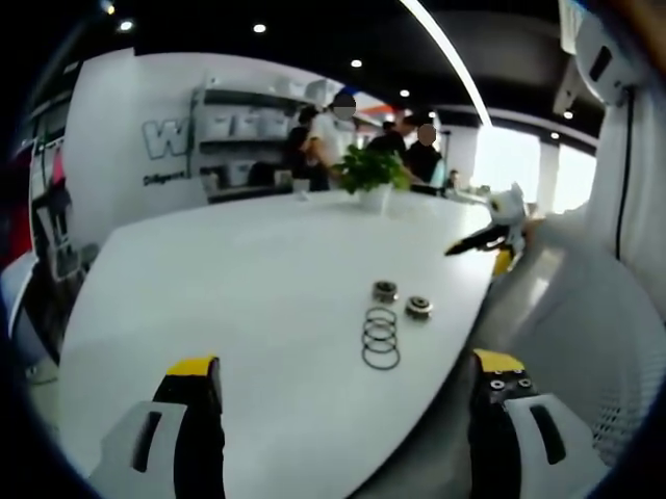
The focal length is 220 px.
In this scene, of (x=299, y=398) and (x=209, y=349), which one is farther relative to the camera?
(x=209, y=349)

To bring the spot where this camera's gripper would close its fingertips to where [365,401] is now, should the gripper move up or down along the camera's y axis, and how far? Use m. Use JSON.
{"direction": "down", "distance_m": 0.080}

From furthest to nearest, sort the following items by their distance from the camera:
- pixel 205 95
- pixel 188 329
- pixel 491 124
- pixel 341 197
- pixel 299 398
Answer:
pixel 491 124, pixel 205 95, pixel 341 197, pixel 188 329, pixel 299 398

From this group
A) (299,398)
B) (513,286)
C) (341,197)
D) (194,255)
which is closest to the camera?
(299,398)

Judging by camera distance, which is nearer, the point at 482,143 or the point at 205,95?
the point at 205,95

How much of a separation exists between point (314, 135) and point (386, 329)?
5.668ft

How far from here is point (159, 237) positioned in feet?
1.79

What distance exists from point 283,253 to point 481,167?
520.9 cm

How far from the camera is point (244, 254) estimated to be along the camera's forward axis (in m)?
0.47

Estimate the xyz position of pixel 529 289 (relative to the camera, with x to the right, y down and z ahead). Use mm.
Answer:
(283, 51, 238)

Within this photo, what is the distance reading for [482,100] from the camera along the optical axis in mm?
2901

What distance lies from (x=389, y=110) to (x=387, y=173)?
381.4 centimetres

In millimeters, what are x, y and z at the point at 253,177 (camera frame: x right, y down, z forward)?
(-984, -891, 2272)

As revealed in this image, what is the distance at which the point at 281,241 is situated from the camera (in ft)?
1.84

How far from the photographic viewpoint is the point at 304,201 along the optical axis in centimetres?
115.3

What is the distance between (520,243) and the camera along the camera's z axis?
314 mm

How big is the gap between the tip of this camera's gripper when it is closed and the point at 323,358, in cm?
12.5

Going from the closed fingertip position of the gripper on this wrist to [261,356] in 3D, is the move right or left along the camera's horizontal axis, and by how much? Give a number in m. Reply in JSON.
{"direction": "left", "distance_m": 0.091}

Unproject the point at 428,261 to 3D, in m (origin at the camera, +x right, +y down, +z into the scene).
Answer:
(0.209, 0.014, 0.496)

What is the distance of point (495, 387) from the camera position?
6.1 centimetres

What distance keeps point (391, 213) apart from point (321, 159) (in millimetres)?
978

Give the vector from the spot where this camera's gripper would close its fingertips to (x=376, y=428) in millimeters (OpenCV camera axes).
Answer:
(28, 92, 32)

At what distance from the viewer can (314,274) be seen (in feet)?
1.33

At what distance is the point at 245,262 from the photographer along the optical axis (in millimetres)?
433

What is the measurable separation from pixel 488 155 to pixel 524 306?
5256mm

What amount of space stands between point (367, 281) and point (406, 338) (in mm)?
151

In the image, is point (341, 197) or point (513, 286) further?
point (341, 197)
